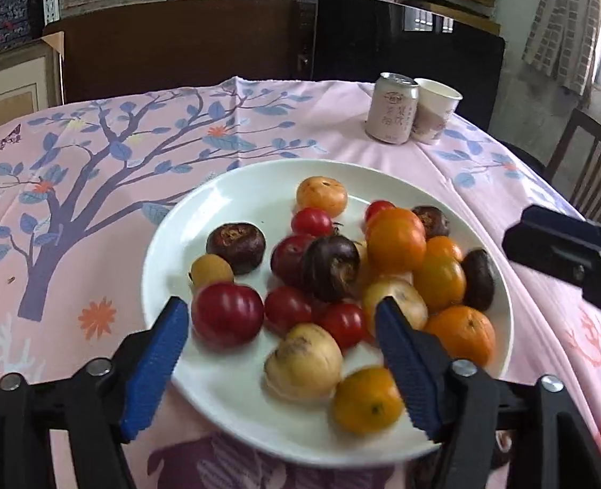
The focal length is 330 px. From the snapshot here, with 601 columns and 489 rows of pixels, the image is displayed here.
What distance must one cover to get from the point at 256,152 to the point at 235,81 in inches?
9.81

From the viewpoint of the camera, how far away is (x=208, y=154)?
355mm

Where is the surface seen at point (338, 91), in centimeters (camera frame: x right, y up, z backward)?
(7.0, 27.1, -54.1)

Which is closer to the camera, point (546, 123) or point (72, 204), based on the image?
point (72, 204)

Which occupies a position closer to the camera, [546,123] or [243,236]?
[243,236]

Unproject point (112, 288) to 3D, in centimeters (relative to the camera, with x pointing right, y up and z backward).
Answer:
(-13.5, -3.4, -20.9)

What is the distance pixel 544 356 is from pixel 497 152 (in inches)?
13.88

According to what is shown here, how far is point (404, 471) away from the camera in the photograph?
148 mm

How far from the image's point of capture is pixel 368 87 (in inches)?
23.39

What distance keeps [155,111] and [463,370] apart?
48.0 cm

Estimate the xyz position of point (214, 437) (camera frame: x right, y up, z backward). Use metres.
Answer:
(-0.045, -0.106, -0.152)

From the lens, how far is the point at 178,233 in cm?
21.8

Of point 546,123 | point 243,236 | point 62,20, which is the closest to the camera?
point 243,236

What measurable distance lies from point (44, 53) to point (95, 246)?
0.97 metres

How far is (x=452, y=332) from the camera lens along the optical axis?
0.17 meters

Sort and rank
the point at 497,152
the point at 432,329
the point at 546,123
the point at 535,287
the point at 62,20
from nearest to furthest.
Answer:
the point at 432,329 < the point at 535,287 < the point at 497,152 < the point at 62,20 < the point at 546,123

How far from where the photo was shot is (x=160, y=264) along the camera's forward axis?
195mm

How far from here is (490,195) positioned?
35.5cm

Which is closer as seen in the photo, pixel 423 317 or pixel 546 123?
pixel 423 317

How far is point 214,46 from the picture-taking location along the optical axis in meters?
0.92

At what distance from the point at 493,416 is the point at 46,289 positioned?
0.28 meters

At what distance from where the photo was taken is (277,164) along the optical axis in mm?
290

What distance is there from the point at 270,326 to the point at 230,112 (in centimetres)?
34.0
